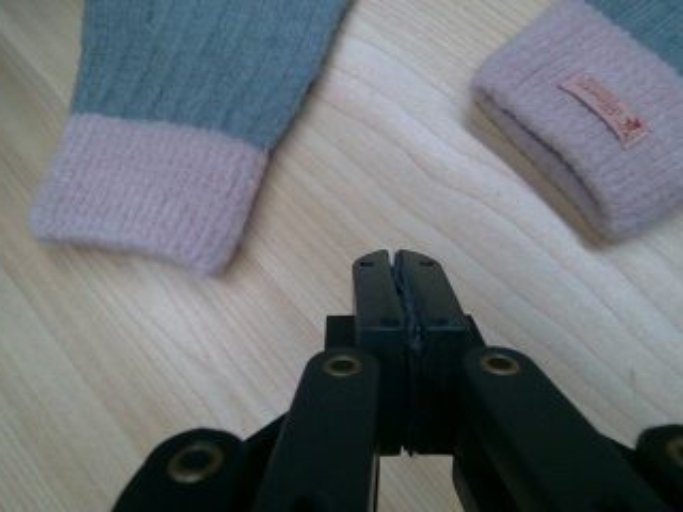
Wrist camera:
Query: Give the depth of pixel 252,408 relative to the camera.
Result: 16.4 cm.
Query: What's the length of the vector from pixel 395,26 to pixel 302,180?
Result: 7.6 cm.
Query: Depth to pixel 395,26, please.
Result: 19.0 cm.
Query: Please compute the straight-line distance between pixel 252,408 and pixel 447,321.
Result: 11.1 cm.
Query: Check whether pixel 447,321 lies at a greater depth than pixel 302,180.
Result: No.
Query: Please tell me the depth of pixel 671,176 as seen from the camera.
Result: 15.6 cm.
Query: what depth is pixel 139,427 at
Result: 16.8 cm.
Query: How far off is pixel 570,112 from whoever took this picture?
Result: 15.9 cm.
